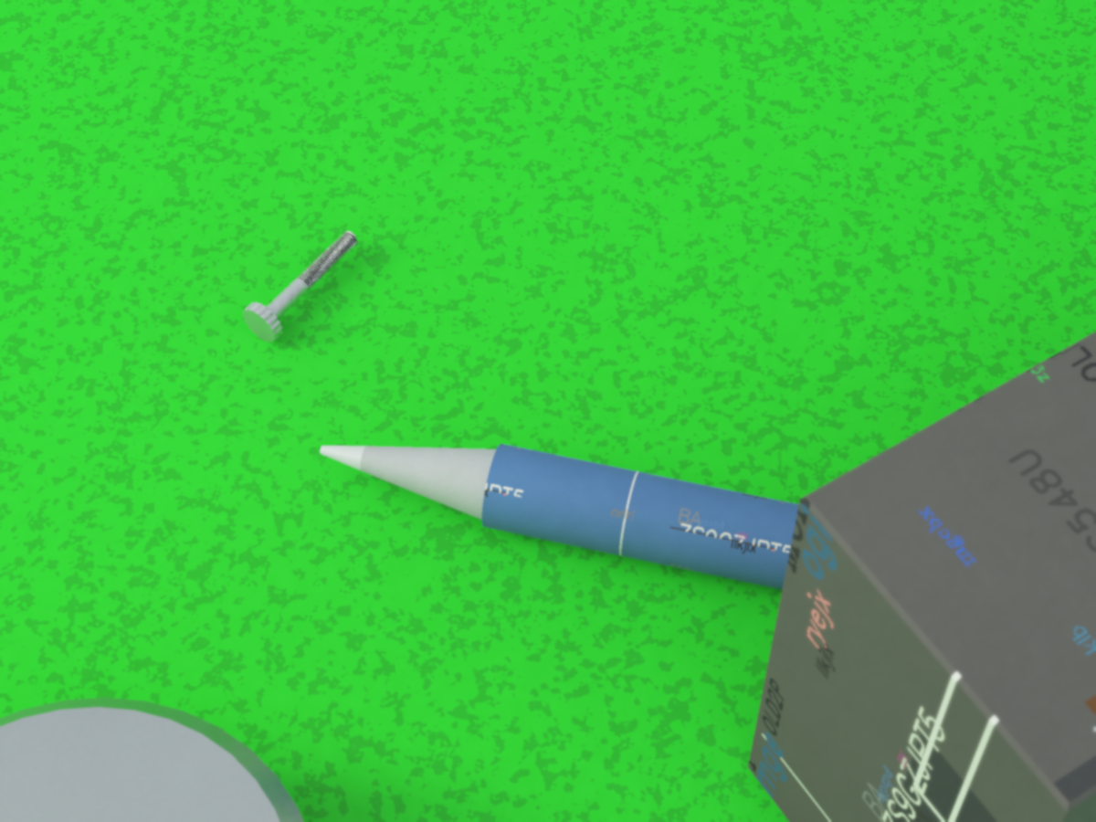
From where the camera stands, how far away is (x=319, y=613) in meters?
0.407

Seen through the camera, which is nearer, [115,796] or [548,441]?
[115,796]

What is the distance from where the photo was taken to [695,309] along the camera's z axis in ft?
1.489

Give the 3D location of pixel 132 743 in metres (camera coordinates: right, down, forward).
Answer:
(-0.073, 0.059, 0.352)

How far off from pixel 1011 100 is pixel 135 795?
277mm

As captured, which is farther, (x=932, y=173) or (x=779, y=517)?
(x=932, y=173)

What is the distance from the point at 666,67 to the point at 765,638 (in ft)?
0.537

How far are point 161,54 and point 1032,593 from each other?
0.290 meters

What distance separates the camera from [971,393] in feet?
1.444

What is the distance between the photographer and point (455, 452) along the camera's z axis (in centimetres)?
41.3

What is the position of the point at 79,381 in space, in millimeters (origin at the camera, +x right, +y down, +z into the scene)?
(-104, -7, 441)

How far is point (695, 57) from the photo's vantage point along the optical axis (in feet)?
1.642

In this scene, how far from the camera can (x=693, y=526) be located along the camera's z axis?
400 millimetres

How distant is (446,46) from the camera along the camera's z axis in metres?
0.503

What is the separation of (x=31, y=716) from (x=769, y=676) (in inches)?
5.19

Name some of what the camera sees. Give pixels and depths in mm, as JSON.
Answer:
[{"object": "bolt", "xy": [271, 313], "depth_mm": 441}]

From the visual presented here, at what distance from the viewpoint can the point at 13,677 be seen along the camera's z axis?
15.69 inches

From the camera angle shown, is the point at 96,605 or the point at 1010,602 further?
the point at 96,605
